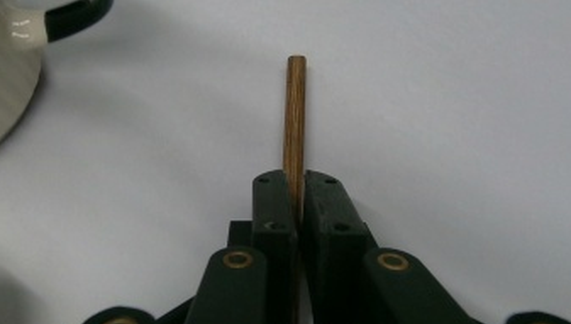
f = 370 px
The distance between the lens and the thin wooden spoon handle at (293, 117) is 12.8 cm.
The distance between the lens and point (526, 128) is 13.7 cm.
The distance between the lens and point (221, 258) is 6.7 cm.
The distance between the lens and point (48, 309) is 9.9 cm.
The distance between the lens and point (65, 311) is 10.0 cm.
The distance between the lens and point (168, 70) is 13.8 cm.
